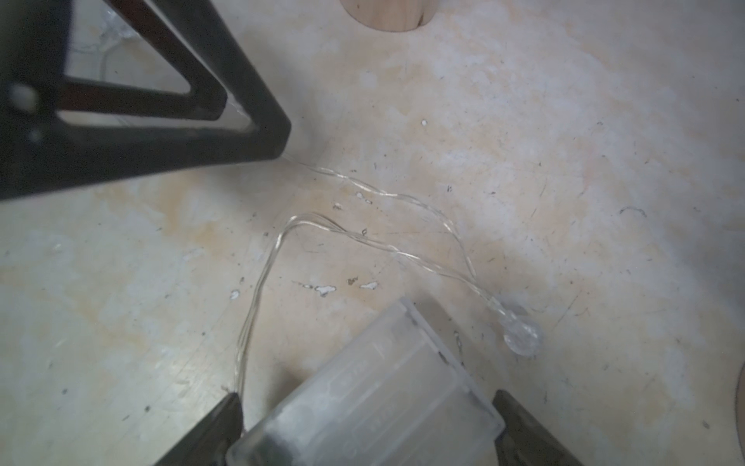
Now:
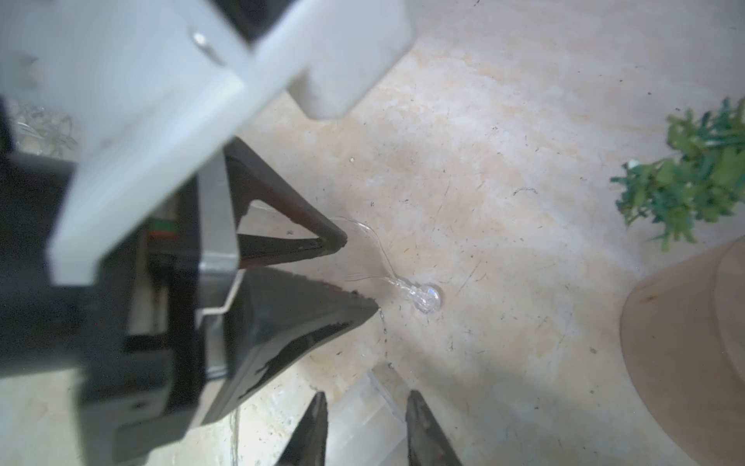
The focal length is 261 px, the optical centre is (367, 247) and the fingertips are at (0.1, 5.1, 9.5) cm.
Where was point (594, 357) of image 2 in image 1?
[707, 434]
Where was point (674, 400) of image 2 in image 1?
out of view
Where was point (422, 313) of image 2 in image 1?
[510, 347]
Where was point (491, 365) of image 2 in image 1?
[592, 428]
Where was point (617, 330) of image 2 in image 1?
[732, 403]
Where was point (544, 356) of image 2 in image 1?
[653, 424]
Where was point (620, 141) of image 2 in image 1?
[736, 173]
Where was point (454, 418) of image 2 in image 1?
out of view
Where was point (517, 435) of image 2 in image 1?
out of view
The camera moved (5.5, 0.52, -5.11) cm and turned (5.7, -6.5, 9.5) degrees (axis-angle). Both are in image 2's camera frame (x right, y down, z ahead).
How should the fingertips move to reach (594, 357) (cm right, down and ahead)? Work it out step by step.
Same point in image 1: (707, 434)
Lens distortion: small
With the camera's turn undone = (707, 434) rotated by (-5.7, 6.5, -9.5) degrees = (876, 439)
Shift in x = 876 − 594 = 282 px
Pixels from centre = 876 − 367 = 509 px
Depth = (focal length × move right − pixels from centre × move ahead) / shift = (261 × 5.5 − 509 × (-5.11)) / 282 = (1435.5 − (-2600.99)) / 282 = 4036.49 / 282 = 14.3 cm
Right of the camera ≈ 12.5 cm
Down from the camera ≈ 5.6 cm
From the fingertips = (right, down, depth) − fingertips = (12.5, 5.6, 14.3) − (0.1, 5.1, 9.5) = (12.4, 0.5, 4.8) cm
Between the fingers? no
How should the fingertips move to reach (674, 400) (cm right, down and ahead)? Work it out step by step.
Same point in image 1: out of view, so can't triangulate
Estimated depth ≈ 12.3 cm
Right of the camera ≈ 14.6 cm
Down from the camera ≈ 6.7 cm
From the fingertips = (right, down, depth) − fingertips = (14.6, 6.7, 12.3) − (0.1, 5.1, 9.5) = (14.5, 1.6, 2.8) cm
Between the fingers? no
